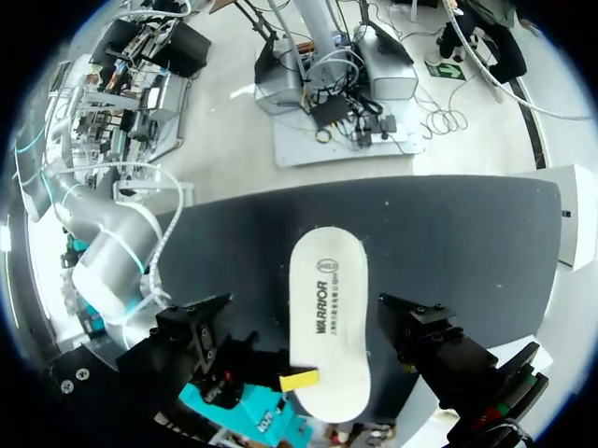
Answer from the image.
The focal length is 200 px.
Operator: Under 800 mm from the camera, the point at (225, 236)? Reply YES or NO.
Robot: YES
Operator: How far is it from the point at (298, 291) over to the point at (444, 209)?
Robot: Approximately 271 mm
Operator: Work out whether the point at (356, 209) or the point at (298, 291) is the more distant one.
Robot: The point at (356, 209)
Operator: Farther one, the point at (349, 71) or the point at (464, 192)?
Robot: The point at (349, 71)
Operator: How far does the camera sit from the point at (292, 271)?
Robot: Approximately 165 mm
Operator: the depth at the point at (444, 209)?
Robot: Approximately 267 mm
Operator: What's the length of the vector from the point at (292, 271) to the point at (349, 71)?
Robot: Approximately 996 mm
